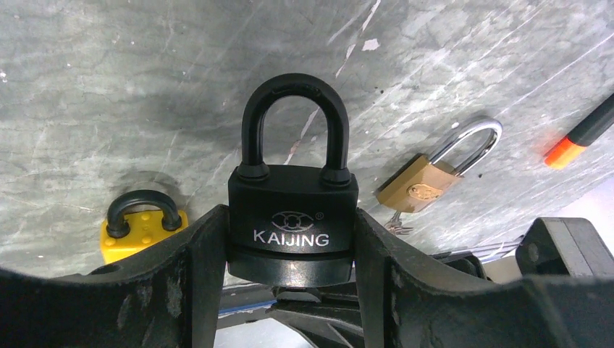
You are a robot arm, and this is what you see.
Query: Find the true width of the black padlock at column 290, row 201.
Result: 5.0 centimetres
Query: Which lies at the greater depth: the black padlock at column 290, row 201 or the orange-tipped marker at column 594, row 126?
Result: The orange-tipped marker
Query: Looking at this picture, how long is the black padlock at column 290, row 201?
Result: 8.3 centimetres
